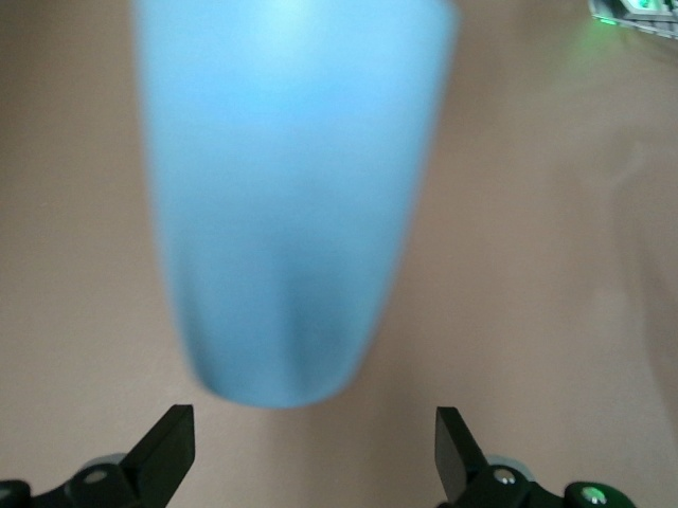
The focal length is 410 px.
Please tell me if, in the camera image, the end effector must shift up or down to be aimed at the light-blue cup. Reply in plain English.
I'd say up.
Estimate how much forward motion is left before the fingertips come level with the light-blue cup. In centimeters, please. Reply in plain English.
Around 16.5cm to go.
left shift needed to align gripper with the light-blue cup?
Yes.
